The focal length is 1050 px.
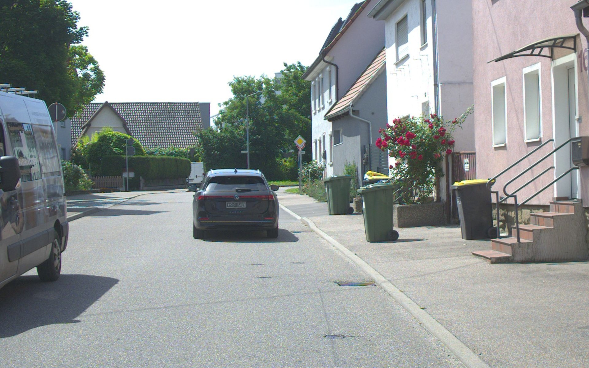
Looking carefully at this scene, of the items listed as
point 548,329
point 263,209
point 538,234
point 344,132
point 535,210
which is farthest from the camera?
point 344,132

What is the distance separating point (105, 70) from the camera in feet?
154

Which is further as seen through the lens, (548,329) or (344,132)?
(344,132)

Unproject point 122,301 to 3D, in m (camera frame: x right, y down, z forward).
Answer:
(-1.91, 1.36, 11.84)

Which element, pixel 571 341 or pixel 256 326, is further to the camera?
pixel 256 326

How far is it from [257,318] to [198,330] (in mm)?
867

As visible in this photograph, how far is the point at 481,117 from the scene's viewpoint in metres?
23.3

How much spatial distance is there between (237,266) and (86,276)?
2334 mm

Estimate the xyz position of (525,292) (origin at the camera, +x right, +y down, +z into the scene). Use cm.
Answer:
(266, 127, 1202)

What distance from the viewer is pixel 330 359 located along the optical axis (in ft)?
27.6

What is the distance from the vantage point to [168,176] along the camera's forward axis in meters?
71.7

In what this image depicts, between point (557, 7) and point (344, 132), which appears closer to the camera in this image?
point (557, 7)

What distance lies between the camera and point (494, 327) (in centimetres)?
967

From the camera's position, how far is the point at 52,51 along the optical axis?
38582 mm

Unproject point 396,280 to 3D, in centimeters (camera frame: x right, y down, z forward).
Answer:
(136, 130, 1373)

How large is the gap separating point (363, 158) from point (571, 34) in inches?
872

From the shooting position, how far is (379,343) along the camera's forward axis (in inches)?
361

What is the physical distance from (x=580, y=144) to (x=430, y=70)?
10050 millimetres

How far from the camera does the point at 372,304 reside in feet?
38.5

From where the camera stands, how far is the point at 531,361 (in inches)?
317

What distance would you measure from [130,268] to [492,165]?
7.58 m

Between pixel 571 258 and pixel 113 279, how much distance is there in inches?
247

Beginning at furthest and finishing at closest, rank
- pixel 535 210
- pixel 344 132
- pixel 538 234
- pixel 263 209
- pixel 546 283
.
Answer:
pixel 344 132 → pixel 263 209 → pixel 535 210 → pixel 538 234 → pixel 546 283
